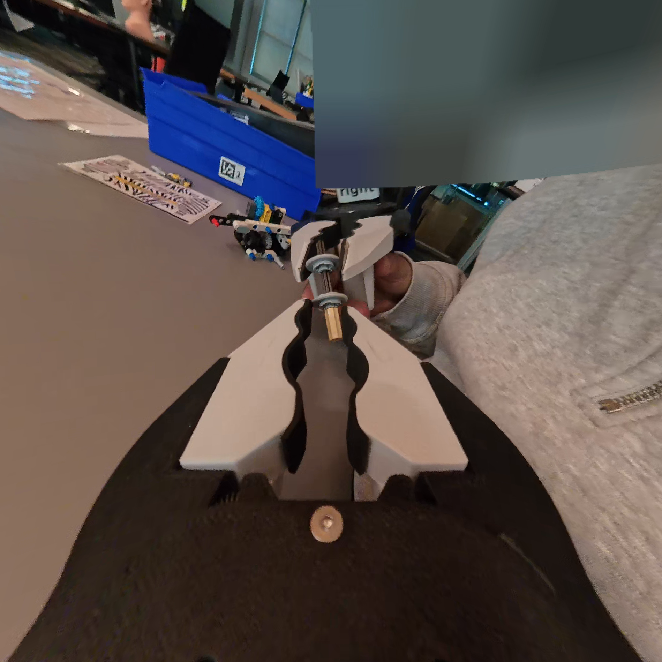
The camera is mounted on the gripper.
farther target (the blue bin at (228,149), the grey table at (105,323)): blue bin
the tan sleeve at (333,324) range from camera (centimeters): 13.9
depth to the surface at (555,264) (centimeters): 19.2
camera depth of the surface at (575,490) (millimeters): 116
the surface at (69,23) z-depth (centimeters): 163.8
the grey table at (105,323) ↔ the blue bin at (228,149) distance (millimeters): 381
